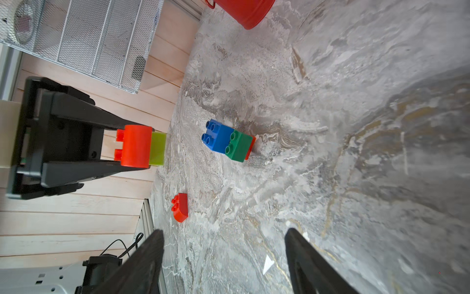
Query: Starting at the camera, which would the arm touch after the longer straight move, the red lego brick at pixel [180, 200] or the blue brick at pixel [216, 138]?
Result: the red lego brick
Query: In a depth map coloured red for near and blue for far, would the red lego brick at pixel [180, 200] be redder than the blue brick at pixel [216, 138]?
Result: no
